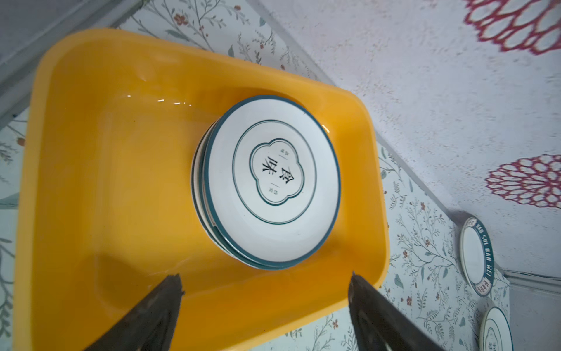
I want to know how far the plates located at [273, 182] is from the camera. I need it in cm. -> Around 22.9 centimeters
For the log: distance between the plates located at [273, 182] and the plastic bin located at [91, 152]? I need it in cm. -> Around 18.0 centimeters
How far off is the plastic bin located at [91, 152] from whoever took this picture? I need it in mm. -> Around 182 millimeters
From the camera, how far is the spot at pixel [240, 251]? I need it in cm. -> Around 18.7 centimeters
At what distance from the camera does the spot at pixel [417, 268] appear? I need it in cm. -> Around 40.7 centimeters
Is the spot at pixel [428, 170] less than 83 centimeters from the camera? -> Yes
